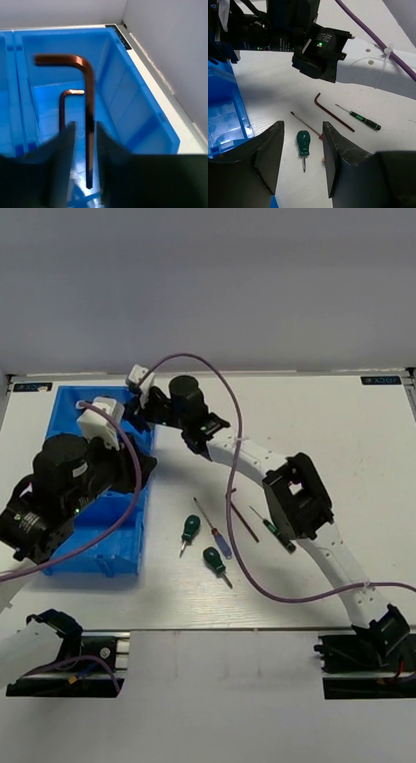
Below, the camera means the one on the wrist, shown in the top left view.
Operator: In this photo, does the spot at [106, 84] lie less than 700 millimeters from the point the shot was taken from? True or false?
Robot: True
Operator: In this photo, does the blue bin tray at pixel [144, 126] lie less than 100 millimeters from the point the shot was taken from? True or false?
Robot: False
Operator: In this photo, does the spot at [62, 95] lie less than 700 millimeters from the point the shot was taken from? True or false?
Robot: True
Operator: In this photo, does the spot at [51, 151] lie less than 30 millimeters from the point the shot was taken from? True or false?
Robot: False
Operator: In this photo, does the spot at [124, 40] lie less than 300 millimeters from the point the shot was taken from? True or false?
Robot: False
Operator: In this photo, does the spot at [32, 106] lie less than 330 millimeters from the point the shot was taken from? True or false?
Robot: True
